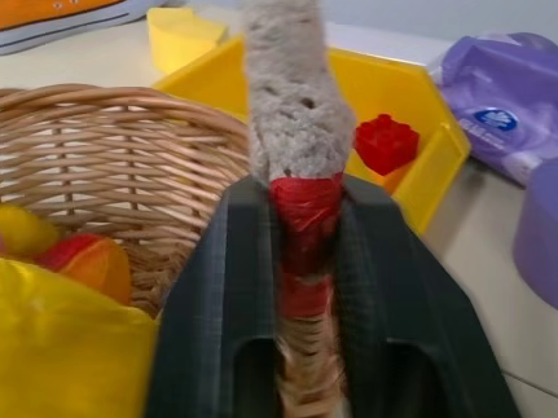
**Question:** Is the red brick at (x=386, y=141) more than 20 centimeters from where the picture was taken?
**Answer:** yes

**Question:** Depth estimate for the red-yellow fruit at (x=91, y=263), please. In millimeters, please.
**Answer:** 203 millimeters

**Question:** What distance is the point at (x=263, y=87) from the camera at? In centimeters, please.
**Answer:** 8 centimeters

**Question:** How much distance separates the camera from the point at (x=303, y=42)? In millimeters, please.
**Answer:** 80 millimeters

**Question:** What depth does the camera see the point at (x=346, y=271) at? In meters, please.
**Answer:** 0.08 meters

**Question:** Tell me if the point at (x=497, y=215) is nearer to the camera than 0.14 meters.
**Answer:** no

